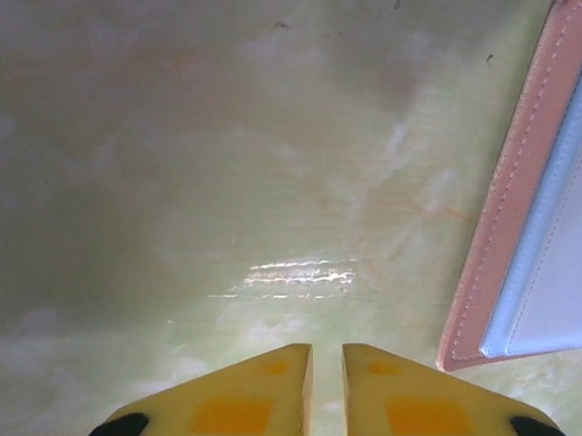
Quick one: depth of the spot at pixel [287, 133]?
0.096 metres
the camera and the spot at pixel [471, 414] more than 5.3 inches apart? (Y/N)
N
